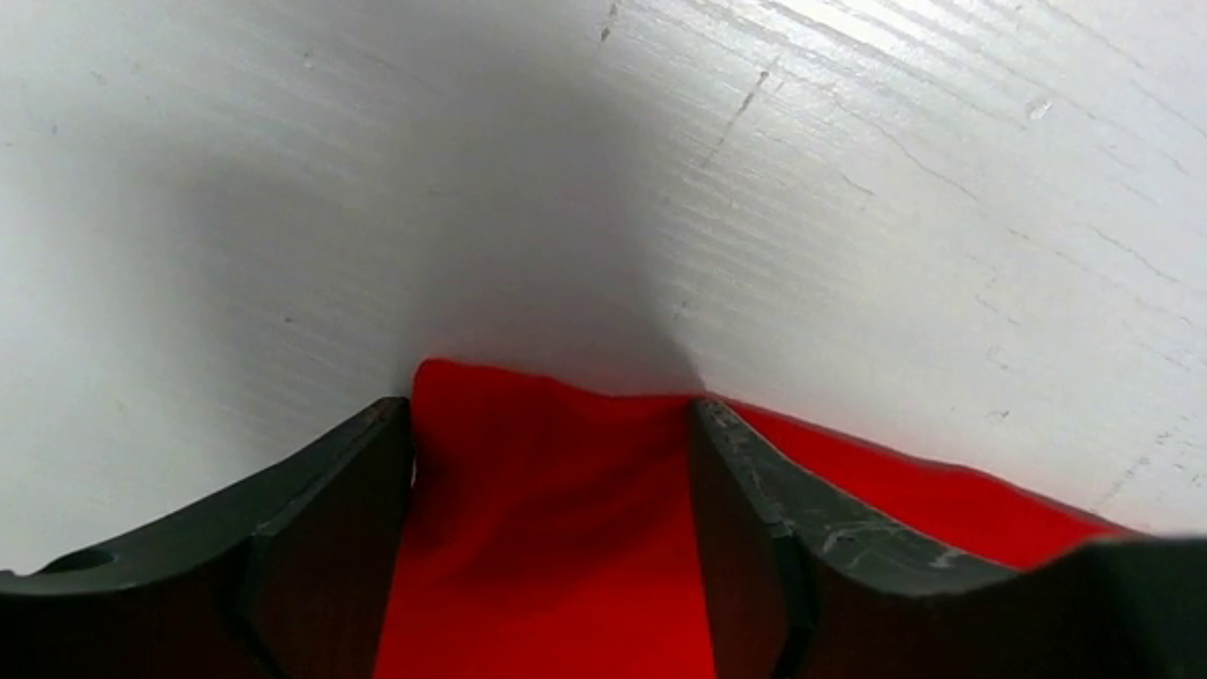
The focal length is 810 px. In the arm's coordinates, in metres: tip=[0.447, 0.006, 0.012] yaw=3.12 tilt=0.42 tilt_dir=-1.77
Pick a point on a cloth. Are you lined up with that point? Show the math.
Cloth: pixel (543, 675)
Spot straight below the gripper: (546, 415)
Offset right in the image: about -0.003 m
Offset up in the image: about -0.069 m
Image right, in the arm's axes = (cos(yaw), sin(yaw)) = (cos(3.12), sin(3.12)) = (-1.000, 0.022)
Image up, in the arm's axes = (-sin(yaw), cos(yaw)) = (-0.022, -1.000)
Move = offset right * image right + offset up * image up = -0.003 * (-1.000, 0.022) + (-0.069) * (-0.022, -1.000) = (0.005, 0.069) m
Goal = tip + move = (0.447, 0.006) + (0.005, 0.069) = (0.452, 0.075) m
Distance to move = sqrt(0.005^2 + 0.069^2) = 0.069 m
Lined up (within 0.02 m)? 0.069 >= 0.02, so no
